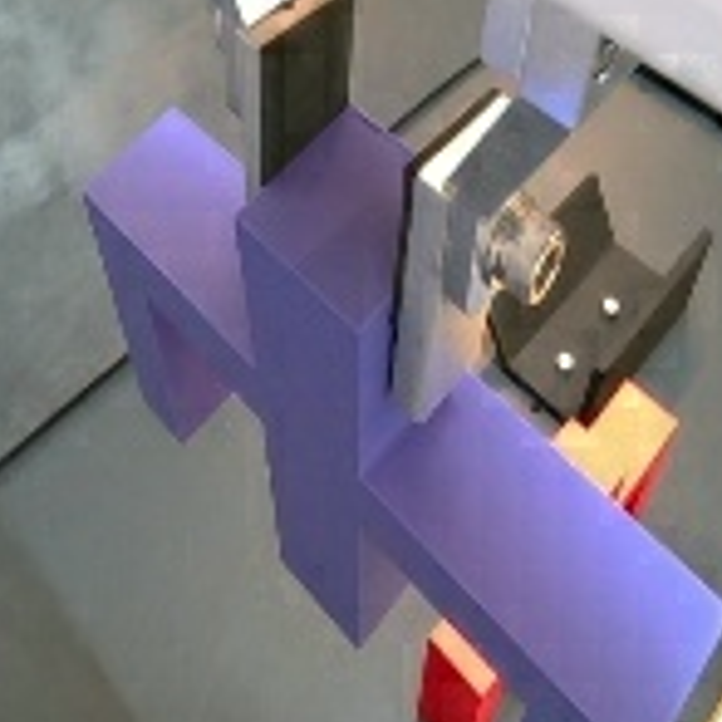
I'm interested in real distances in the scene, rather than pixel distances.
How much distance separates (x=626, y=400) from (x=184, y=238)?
27.2cm

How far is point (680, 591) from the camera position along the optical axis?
0.154 m

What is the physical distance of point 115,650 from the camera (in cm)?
39.5

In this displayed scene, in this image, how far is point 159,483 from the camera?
0.449 m

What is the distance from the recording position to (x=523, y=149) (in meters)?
0.124

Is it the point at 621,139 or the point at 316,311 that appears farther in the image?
the point at 621,139

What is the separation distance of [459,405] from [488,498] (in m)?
0.019

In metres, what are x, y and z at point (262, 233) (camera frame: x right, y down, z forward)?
(-0.019, -0.018, 0.149)

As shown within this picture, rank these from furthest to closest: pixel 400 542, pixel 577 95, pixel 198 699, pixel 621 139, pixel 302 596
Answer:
pixel 621 139, pixel 302 596, pixel 198 699, pixel 400 542, pixel 577 95

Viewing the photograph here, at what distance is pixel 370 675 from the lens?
1.288 ft

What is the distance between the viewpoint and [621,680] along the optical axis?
146 millimetres

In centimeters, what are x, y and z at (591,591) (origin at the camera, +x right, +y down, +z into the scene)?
(4.6, 3.5, 15.4)

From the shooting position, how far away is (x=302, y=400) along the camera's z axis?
169 millimetres

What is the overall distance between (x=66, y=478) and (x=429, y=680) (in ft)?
0.780

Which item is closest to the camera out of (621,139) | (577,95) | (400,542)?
(577,95)

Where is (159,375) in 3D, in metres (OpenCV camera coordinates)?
(-0.064, 0.004, 0.241)

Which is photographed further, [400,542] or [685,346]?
[685,346]

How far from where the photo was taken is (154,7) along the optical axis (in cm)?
50.9

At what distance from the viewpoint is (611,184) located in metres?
0.589

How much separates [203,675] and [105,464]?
12.4cm

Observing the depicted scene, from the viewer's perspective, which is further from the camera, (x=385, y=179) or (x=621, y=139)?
(x=621, y=139)

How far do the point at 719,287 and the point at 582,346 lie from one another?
111mm

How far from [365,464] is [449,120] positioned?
489mm
